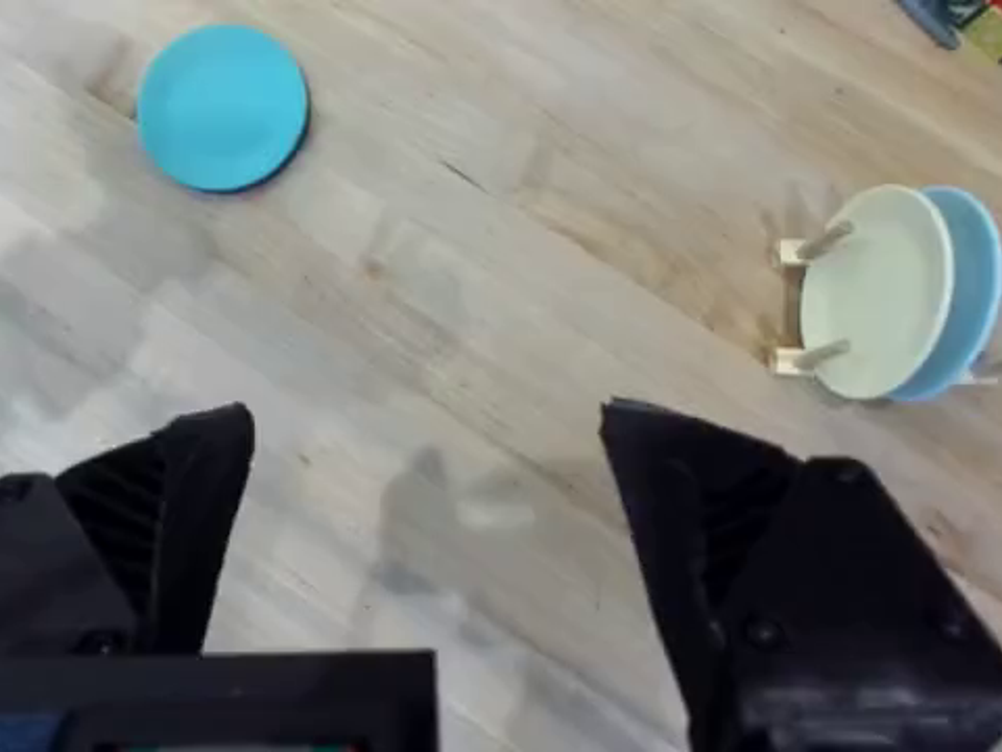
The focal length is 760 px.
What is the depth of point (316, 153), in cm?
50.8
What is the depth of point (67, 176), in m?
0.52
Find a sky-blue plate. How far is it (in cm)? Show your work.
Pixel: (220, 107)
Edge pixels: (138, 108), (307, 108)
Apparent size = 307 - 138 = 169 px
True size ≈ 11.5 cm
Depth = focal length × true size / apparent size = 760 × 11.5 / 169 = 51.7 cm
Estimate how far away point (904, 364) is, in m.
0.38
